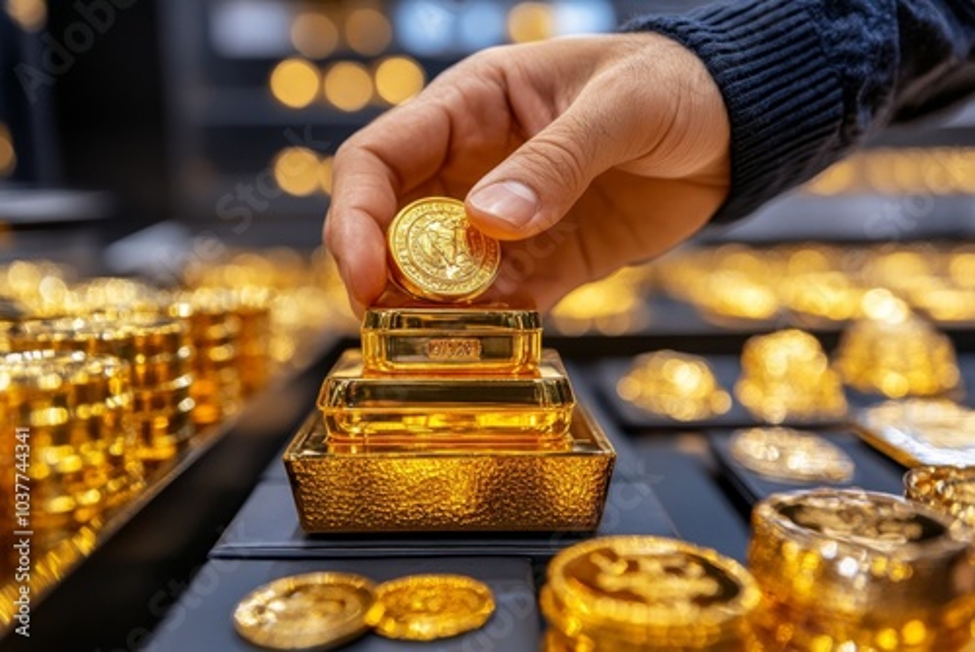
Along the optical axis, the surface at [796, 67] is offset behind the surface at [408, 395] by 7 centimeters.
Along the camera's viewing axis, the gold bullion block seen at [449, 485] is 36 centimeters out.
The surface at [84, 375] sits 37 centimeters from the camera.
From the lens, the surface at [716, 49] is about 42 centimeters away.
The surface at [84, 375] lies at a distance from the gold bullion block seen at [449, 485] of about 11 centimeters.
